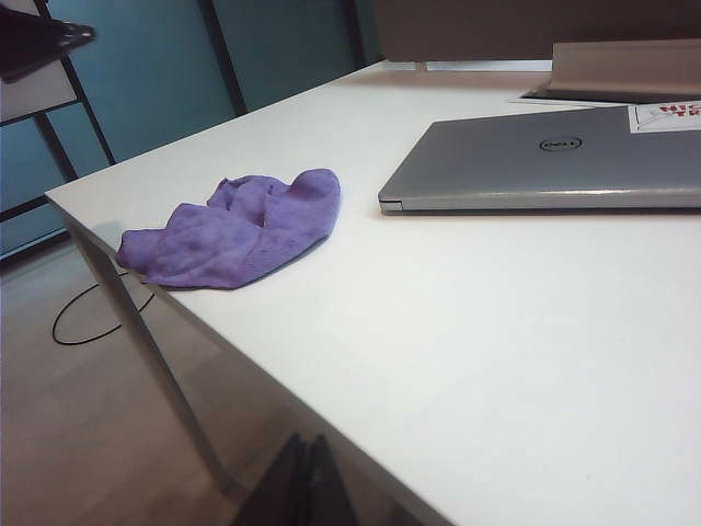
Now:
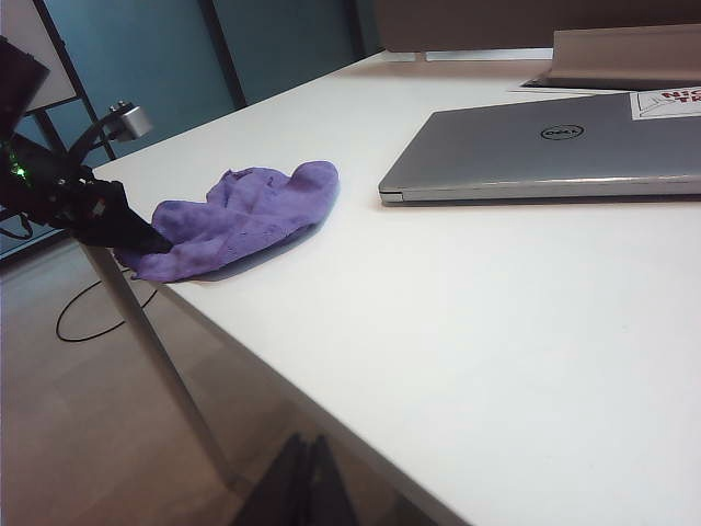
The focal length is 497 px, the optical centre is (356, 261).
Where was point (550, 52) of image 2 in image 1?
[549, 64]
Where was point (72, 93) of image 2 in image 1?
[73, 96]
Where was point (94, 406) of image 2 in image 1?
[90, 409]
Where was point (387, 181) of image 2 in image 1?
[387, 190]
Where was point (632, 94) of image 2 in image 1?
[630, 107]
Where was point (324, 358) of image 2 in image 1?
[324, 367]
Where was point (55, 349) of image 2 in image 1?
[51, 351]
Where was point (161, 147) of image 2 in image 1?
[162, 152]
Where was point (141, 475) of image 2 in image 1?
[136, 480]
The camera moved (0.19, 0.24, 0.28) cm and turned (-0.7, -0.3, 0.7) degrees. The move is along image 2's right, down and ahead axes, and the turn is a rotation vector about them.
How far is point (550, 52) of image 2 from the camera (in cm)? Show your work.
Match in image 1: (549, 64)
Lens distortion: small
Corrected for the turn = (549, 64) rotated by (0.7, 0.3, -0.7) degrees = (550, 54)
Parallax in y = 54 − 52 = 2 px, too small to triangulate
Depth by eye ≈ 82.7 cm
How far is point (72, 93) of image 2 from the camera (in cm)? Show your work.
Match in image 1: (73, 96)
Lens distortion: small
Corrected for the turn = (73, 96) rotated by (0.7, 0.3, -0.7) degrees = (73, 93)
Parallax in x = 73 − 72 = 1 px, too small to triangulate
Depth by eye ≈ 211.4 cm
